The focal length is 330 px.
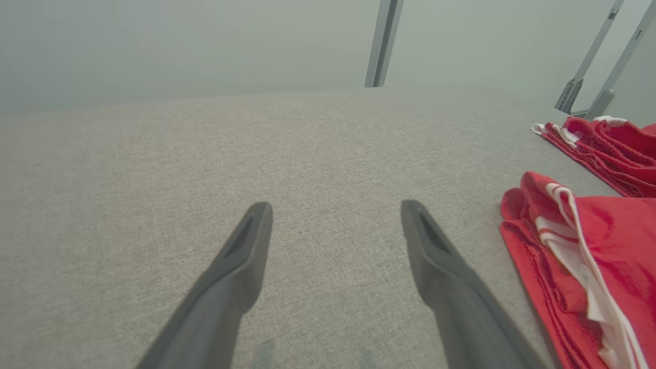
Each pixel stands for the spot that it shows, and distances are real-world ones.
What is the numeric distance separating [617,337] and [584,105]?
123.0 cm

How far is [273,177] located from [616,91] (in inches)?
52.23

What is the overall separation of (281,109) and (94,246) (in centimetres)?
22.3

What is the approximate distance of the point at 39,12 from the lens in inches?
18.94

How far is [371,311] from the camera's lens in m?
0.167

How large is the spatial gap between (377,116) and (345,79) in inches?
17.48

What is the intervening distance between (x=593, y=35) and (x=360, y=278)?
1.242 meters

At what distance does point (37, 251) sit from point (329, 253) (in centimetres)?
15.6

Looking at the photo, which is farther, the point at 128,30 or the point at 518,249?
the point at 128,30

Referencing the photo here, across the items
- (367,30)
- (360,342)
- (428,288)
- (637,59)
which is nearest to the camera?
(428,288)

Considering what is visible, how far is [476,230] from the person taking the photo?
22.2 centimetres

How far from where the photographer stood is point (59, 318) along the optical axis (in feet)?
0.480

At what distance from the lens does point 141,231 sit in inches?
7.46

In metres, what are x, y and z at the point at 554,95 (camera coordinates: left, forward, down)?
(-0.776, 1.062, -0.305)

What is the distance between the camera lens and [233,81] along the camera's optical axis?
0.665 metres

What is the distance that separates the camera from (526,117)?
1.426 ft

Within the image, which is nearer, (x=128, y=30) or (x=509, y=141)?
(x=509, y=141)

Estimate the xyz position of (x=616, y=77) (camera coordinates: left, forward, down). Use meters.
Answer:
(-0.956, 1.000, -0.356)

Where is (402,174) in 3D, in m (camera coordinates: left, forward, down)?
(-0.062, 0.265, -0.008)

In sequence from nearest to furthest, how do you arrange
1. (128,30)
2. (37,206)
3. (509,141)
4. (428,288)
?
(428,288) → (37,206) → (509,141) → (128,30)

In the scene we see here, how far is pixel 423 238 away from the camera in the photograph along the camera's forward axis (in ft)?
0.286

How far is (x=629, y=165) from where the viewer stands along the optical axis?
30.1 centimetres
